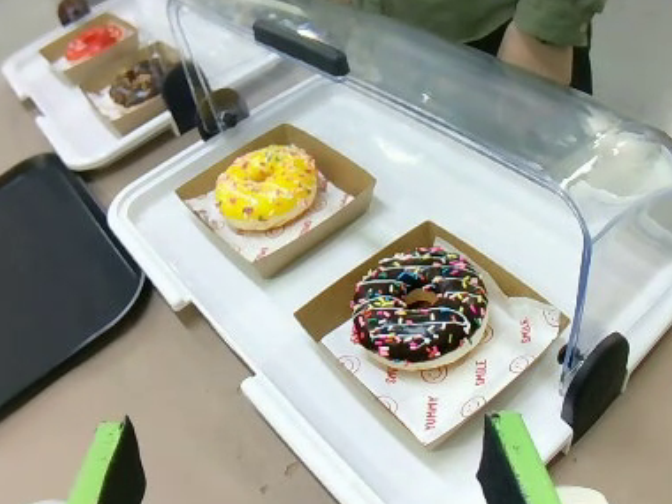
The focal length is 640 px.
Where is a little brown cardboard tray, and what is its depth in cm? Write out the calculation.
Pixel: (285, 243)
Endpoints: (215, 238), (339, 153)
Span in the image = sqrt((339 - 215)^2 + (238 - 153)^2) = 150 px
Actual span ≈ 12.8 cm
Distance from the camera = focal length * actual span / span in the image = 640 * 12.8 / 150 = 54.6 cm
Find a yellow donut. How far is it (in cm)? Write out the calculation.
Pixel: (269, 184)
Endpoints: (217, 204), (316, 171)
Span in the image = sqrt((316 - 217)^2 + (204 - 171)^2) = 104 px
Actual span ≈ 8.6 cm
Distance from the camera = focal length * actual span / span in the image = 640 * 8.6 / 104 = 52.9 cm
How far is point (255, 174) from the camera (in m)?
0.531
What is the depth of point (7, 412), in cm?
46.3
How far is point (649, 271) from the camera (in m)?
0.352
